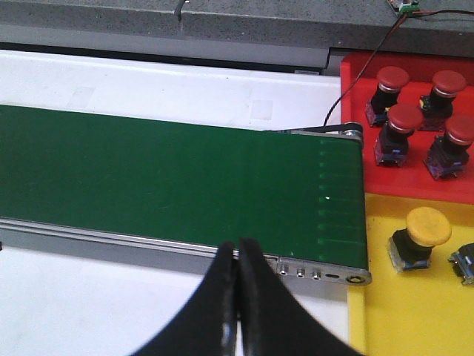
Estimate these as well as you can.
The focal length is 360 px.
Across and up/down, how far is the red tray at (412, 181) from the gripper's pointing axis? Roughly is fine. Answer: 21cm to the right / 10cm down
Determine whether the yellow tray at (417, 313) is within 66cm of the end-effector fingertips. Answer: yes
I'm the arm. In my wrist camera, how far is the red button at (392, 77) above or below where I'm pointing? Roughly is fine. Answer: 2cm up
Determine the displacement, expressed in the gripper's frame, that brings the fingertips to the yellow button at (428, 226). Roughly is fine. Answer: 17cm to the right / 9cm down / 19cm forward
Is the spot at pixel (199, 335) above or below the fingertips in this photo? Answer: below
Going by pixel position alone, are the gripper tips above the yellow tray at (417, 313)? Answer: yes
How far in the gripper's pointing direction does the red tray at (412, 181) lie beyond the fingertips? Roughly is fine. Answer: 32cm
